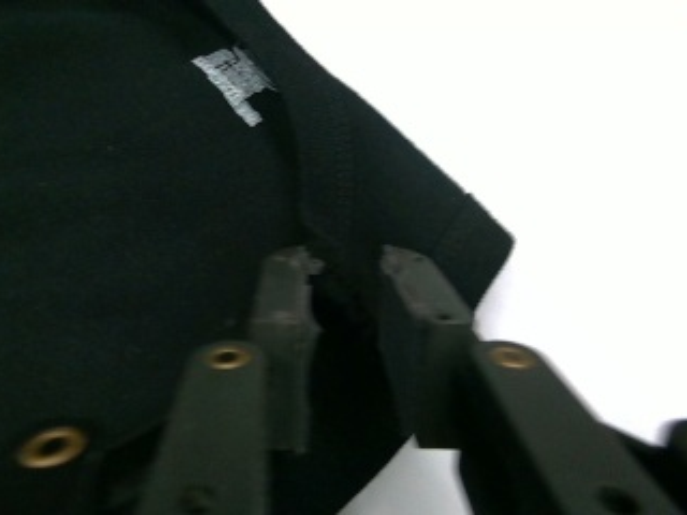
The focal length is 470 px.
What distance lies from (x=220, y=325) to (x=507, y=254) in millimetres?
73

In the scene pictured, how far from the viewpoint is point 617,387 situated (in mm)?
133

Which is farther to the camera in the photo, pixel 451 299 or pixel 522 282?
pixel 522 282

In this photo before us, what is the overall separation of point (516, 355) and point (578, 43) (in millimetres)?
156

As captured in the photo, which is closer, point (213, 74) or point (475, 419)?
point (475, 419)

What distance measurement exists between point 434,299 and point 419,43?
0.378ft

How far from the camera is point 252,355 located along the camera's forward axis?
0.067m

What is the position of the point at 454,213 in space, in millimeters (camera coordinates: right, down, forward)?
(26, -10, 114)

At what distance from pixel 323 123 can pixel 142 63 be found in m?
0.052

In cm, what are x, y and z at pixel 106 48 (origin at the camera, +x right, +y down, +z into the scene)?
(-6.3, -5.6, 11.8)

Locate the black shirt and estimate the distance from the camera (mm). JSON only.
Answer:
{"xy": [65, 215], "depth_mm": 94}

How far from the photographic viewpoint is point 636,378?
0.135 metres

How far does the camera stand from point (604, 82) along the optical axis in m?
0.175

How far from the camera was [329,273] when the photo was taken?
99 millimetres

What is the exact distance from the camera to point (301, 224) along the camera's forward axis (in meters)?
0.109

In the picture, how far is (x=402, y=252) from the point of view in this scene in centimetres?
10.0

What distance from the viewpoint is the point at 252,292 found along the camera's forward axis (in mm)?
100

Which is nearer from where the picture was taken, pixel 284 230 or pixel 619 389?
pixel 284 230
